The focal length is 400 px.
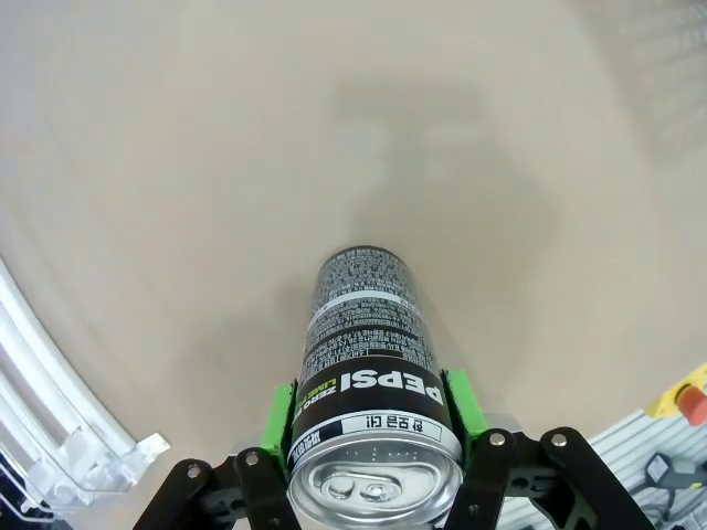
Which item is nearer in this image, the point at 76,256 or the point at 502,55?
the point at 502,55

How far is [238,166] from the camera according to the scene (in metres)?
0.217

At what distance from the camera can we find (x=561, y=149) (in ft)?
0.675

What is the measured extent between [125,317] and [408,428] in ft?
0.779

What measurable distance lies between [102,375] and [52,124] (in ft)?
0.652

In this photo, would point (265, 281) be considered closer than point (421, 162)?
No

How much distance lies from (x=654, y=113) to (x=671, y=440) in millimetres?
502

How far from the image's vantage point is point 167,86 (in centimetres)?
20.1

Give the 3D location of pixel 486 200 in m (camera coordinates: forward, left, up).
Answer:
(0.218, -0.072, 0.049)

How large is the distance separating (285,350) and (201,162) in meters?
0.129

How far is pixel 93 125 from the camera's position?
208mm

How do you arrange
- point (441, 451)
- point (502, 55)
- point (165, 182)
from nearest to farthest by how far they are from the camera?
1. point (441, 451)
2. point (502, 55)
3. point (165, 182)

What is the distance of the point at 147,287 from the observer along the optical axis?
24.3 centimetres

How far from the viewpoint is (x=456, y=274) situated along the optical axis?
0.232 m

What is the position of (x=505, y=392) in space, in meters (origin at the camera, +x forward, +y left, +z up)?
(0.257, -0.099, -0.074)

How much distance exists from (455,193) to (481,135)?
37 millimetres

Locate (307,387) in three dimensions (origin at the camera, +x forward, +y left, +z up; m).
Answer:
(0.124, 0.017, -0.032)

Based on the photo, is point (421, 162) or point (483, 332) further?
point (483, 332)

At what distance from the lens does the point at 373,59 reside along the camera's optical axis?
195 mm

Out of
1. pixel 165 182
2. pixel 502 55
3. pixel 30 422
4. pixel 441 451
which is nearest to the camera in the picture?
pixel 441 451

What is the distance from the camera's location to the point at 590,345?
0.801 ft

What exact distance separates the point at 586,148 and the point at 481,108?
70 mm

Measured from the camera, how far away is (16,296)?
24.8cm
